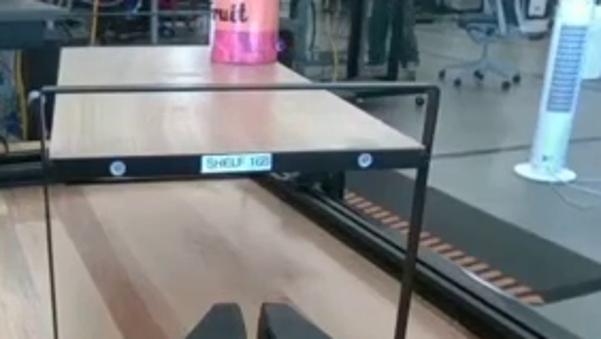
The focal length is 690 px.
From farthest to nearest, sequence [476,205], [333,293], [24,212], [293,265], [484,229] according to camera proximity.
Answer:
[476,205], [484,229], [24,212], [293,265], [333,293]

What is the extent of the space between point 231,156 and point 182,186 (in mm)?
407

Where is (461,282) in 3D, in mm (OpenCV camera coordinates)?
(115, 84, 532)

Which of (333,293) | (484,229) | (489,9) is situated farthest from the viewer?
(489,9)

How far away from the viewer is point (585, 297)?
7.536 feet

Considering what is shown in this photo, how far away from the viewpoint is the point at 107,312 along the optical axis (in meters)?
0.48

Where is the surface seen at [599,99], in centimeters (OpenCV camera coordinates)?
(188.1, -43.8, 485.5)

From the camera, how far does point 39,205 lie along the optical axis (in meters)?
0.66

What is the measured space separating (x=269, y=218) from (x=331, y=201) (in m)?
0.06

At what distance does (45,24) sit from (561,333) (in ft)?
3.62

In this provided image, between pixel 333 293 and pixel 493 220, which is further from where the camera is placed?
pixel 493 220

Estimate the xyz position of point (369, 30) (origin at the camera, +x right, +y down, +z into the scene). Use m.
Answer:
(0.364, -0.770, 4.079)

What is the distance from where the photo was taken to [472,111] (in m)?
4.33

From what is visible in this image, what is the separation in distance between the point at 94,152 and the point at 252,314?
0.20 m

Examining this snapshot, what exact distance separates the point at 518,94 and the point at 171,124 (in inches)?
181.24

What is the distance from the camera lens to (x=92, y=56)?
0.62 meters

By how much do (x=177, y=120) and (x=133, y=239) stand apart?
0.733 ft

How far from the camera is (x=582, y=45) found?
3216 mm

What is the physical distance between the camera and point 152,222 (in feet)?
2.11

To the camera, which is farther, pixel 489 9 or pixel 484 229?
pixel 489 9

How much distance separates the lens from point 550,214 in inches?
116.69

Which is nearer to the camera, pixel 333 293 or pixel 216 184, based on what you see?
pixel 333 293

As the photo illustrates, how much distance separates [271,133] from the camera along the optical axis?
1.294 ft
